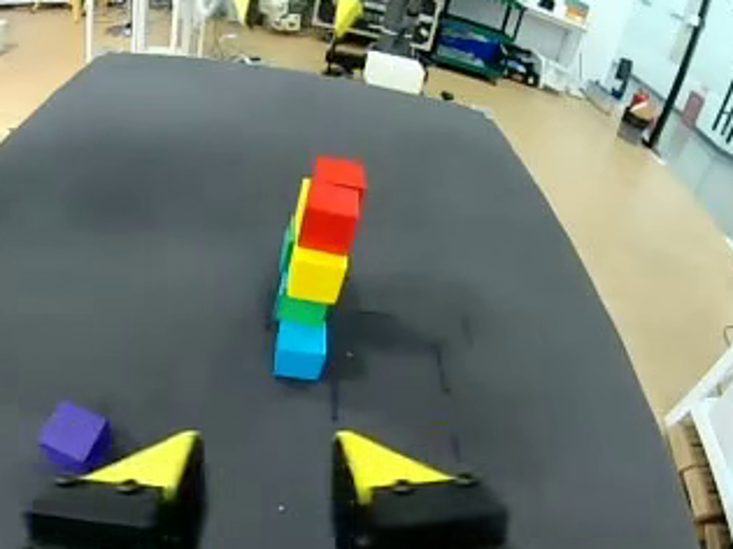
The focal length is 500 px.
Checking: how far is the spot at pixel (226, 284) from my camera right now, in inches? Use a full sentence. In camera coordinates, the spot at pixel (226, 284) has a depth of 15 in.
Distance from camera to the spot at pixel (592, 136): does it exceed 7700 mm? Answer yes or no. no
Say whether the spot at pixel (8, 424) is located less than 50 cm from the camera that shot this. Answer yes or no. yes
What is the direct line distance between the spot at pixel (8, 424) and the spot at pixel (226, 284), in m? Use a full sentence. The actual distance between the spot at pixel (8, 424) and the spot at pixel (226, 284) is close to 0.19 m.
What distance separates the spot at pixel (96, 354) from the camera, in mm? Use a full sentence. The estimated depth of the spot at pixel (96, 354) from the camera is 288 mm.
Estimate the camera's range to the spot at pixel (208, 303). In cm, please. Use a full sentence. The spot at pixel (208, 303) has a depth from the camera of 35 cm.
